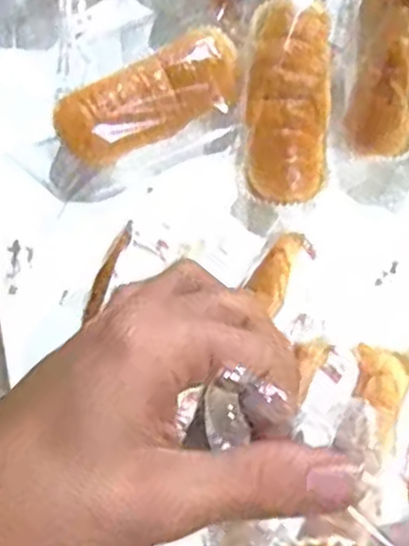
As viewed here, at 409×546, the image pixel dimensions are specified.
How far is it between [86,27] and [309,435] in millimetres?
373

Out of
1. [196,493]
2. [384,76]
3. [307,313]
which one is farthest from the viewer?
[384,76]

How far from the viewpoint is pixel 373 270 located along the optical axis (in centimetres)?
53.1

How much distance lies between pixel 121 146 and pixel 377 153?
182 mm

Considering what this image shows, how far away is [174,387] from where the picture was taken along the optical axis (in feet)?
0.72

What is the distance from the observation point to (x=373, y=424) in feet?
1.41

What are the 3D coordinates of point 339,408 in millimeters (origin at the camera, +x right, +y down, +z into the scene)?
(77, 77, 431)

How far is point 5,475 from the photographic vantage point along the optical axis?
0.682ft

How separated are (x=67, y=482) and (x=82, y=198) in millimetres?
354

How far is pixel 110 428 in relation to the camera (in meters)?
0.21

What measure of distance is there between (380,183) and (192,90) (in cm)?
15.3

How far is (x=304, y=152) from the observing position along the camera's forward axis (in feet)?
1.71

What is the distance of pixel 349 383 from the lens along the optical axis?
1.435 ft

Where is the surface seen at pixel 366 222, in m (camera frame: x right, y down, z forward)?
(0.118, -0.037, 0.544)

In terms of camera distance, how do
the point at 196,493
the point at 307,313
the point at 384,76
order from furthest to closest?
the point at 384,76 → the point at 307,313 → the point at 196,493

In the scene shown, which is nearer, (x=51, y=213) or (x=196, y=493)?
(x=196, y=493)

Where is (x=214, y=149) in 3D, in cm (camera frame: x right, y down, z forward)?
(0.8, -9.3, 56.1)

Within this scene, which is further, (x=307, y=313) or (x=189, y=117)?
(x=189, y=117)

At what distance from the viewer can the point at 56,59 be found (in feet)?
1.95

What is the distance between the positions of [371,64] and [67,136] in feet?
0.72

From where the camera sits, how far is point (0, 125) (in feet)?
1.90

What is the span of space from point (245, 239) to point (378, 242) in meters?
0.10

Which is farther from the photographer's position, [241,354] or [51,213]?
[51,213]
